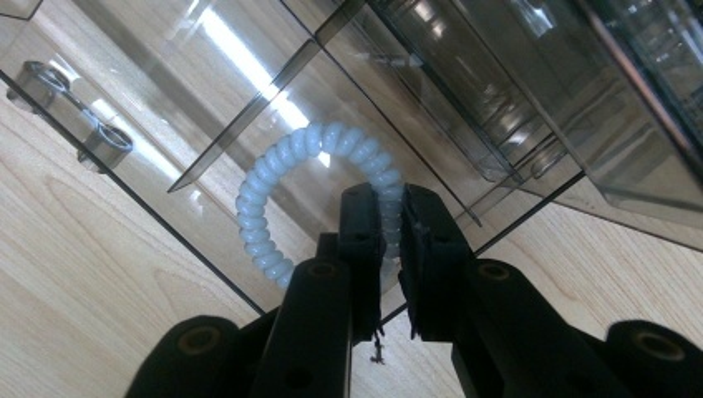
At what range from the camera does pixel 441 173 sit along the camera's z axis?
15.7 centimetres

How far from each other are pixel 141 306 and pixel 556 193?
17.3 cm

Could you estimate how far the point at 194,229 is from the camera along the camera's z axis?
0.11 m

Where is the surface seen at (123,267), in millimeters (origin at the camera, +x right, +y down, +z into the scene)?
(-102, 31, 161)

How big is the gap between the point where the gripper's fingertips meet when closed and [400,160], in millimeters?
50

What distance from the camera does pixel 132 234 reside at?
158mm

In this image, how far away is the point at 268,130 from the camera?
150 mm

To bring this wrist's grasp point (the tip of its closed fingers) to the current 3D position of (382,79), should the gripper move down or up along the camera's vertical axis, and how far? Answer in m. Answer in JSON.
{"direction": "up", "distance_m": 0.055}

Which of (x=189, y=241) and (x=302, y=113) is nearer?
(x=189, y=241)

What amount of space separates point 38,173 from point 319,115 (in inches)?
4.75

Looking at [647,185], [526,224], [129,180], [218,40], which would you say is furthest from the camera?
[526,224]

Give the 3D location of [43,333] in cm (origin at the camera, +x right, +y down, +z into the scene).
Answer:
(-14.2, 6.3, 16.6)

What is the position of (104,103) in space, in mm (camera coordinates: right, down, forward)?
(-99, -38, 144)

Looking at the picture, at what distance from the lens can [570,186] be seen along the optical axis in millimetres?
94

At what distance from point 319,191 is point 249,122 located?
41 millimetres

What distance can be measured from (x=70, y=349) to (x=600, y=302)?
9.98 inches

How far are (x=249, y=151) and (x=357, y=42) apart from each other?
0.06m

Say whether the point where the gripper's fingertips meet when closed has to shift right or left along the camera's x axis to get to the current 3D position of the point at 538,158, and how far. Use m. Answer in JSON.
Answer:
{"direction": "right", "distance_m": 0.058}

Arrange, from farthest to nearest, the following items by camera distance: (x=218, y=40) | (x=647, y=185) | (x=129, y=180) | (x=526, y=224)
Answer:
(x=526, y=224) → (x=218, y=40) → (x=129, y=180) → (x=647, y=185)

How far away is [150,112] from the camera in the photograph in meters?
0.15

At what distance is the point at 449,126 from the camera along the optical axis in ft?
0.50

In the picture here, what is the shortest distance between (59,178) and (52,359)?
0.287 feet

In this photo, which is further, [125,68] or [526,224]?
[526,224]

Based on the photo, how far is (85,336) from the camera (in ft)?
0.55

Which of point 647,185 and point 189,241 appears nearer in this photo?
point 647,185

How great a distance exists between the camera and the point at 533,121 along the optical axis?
0.499 feet

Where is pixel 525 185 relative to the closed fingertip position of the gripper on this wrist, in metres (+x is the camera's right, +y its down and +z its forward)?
(0.046, -0.011, 0.001)
